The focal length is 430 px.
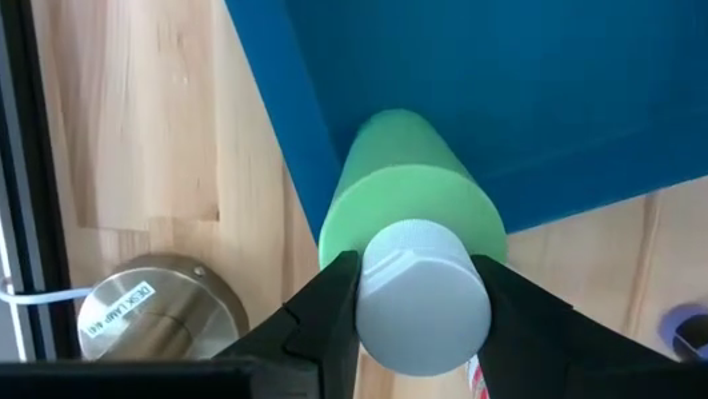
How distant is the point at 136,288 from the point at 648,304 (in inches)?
12.07

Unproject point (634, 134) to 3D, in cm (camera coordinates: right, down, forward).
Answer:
(15.3, -3.6, 22.7)

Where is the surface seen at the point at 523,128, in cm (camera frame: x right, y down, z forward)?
(9.3, -3.9, 23.2)

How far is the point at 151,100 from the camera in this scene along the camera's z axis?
0.244 meters

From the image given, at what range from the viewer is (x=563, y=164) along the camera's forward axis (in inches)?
8.79

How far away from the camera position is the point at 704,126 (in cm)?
20.7

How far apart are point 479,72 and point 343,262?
0.166 meters

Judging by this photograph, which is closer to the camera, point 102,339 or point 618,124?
point 618,124

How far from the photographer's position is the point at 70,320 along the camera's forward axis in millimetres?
272

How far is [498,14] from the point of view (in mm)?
219

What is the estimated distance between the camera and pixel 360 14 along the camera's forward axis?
22.3cm

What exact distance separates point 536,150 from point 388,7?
0.364 feet

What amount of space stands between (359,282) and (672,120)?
8.92 inches

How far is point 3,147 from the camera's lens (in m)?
0.241

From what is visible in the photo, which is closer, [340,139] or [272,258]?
[340,139]

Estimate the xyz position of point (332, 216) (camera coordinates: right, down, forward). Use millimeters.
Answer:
(-5, 4, 108)

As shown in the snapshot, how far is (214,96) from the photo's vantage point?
0.241 metres

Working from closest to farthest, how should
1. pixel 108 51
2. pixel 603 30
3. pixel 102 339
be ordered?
pixel 603 30, pixel 108 51, pixel 102 339

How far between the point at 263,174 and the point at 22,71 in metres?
0.136

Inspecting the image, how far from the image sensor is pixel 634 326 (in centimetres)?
25.9

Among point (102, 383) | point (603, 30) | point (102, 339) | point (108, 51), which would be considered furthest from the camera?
point (102, 339)

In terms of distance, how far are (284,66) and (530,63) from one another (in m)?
0.128

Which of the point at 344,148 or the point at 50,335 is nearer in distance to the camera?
the point at 344,148
